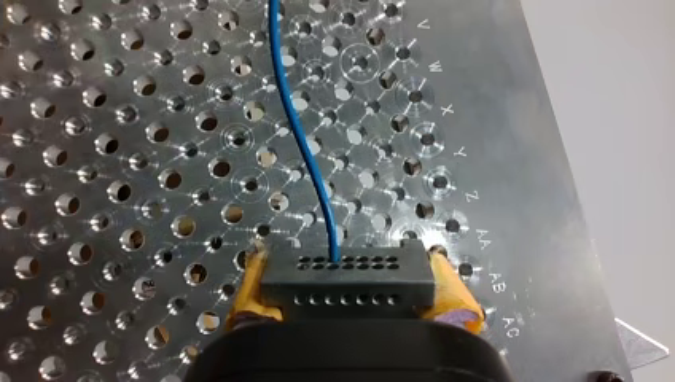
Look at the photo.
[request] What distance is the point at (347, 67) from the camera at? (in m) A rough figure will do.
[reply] 0.21
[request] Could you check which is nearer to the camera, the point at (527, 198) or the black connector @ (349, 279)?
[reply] black connector @ (349, 279)
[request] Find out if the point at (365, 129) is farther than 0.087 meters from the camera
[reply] yes
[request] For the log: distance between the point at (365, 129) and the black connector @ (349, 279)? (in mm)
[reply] 112
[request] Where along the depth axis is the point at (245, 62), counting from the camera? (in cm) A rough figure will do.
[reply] 21
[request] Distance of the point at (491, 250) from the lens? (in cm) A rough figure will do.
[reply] 21
